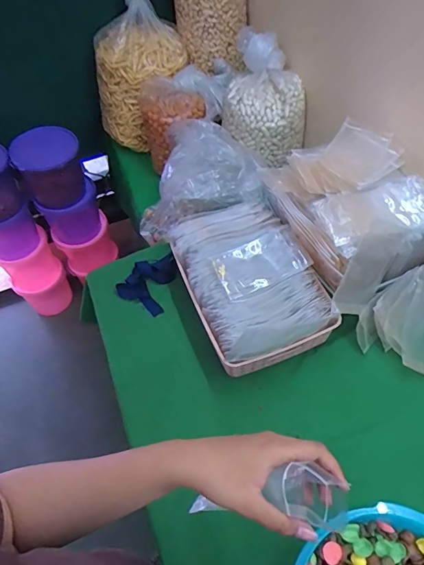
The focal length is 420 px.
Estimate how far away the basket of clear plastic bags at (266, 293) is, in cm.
81.2
